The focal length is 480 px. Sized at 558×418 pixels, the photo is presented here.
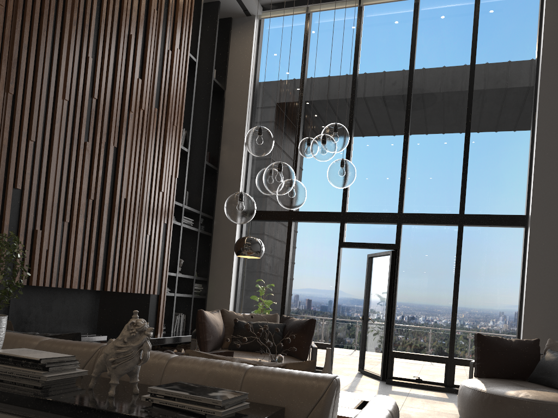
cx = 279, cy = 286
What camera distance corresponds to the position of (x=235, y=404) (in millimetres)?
1459

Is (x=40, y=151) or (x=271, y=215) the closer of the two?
(x=40, y=151)

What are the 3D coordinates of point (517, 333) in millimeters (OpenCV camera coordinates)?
(3237, 635, 6461)

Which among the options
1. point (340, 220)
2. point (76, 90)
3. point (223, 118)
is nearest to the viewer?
point (76, 90)

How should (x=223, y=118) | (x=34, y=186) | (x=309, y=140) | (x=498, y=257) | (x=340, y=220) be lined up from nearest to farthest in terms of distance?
(x=309, y=140) < (x=34, y=186) < (x=498, y=257) < (x=340, y=220) < (x=223, y=118)

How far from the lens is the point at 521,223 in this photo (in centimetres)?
653

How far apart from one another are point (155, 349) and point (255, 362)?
5298mm

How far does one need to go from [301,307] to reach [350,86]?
141 inches

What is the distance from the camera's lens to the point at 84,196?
16.1 feet

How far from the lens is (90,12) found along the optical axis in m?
4.84

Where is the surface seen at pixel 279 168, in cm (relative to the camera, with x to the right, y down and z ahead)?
(0, -83, 336)

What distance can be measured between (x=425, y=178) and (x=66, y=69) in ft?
16.2

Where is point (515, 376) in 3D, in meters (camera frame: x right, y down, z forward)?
(2.64, 1.01, 5.32)

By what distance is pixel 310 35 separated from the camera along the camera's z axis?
784 centimetres

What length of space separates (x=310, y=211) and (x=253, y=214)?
13.5 feet

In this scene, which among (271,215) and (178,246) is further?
(271,215)

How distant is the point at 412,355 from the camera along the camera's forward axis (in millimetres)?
6903

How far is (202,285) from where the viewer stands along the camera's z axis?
7.89 meters

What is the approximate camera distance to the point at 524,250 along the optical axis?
6494mm

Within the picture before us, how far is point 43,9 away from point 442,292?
5804 mm

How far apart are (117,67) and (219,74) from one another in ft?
10.2

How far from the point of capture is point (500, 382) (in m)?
4.94

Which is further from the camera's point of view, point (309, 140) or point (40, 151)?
point (40, 151)
